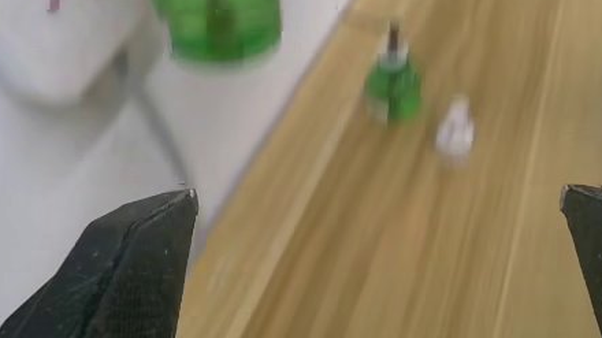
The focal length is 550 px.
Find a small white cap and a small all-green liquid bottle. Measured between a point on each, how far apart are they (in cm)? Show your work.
Small white cap: pixel (454, 138), depth: about 37.3 cm
Small all-green liquid bottle: pixel (220, 15), depth: about 16.3 cm
Gap across the image: about 12.0 cm
Depth gap = 37.3 - 16.3 = 21.0 cm
Total distance = sqrt(gap across the image^2 + depth gap^2) = sqrt(12.0^2 + 21.0^2) = 24.2 cm
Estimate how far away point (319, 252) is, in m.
0.345
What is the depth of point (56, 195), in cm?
22.8
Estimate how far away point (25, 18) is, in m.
0.164
